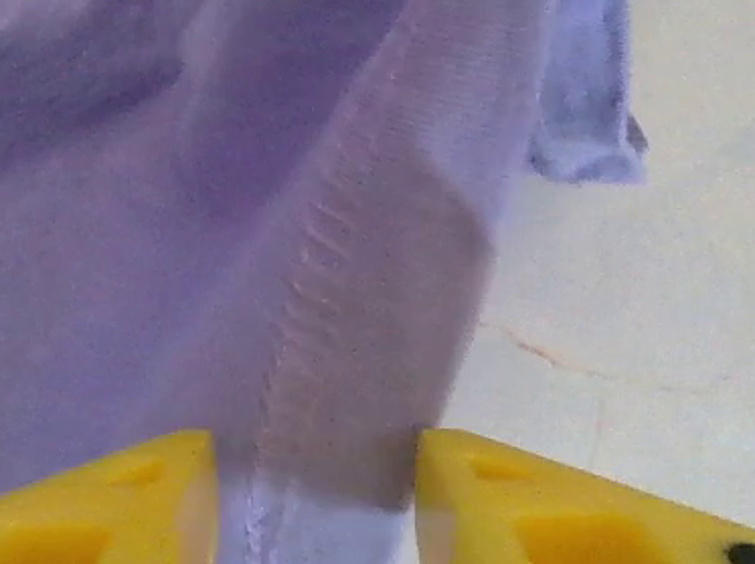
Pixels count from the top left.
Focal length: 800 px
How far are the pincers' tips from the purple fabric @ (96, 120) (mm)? Roughly 157 millimetres.
